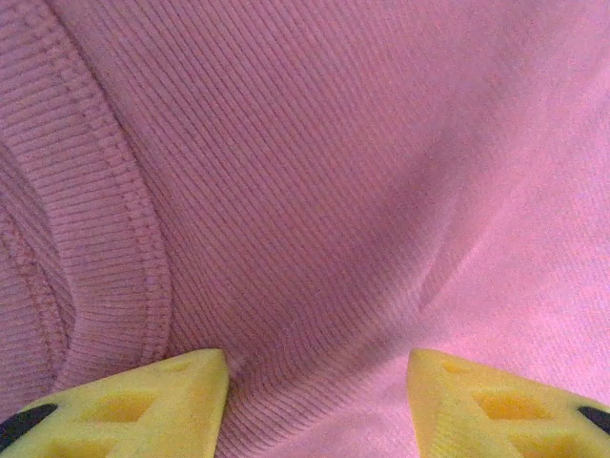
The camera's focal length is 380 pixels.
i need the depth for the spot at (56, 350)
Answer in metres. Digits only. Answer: 0.083
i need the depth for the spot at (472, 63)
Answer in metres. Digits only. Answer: 0.083
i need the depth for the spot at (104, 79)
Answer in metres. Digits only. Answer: 0.070
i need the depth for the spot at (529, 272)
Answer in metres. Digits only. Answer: 0.103
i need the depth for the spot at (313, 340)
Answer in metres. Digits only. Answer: 0.092
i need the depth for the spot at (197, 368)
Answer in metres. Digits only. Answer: 0.079
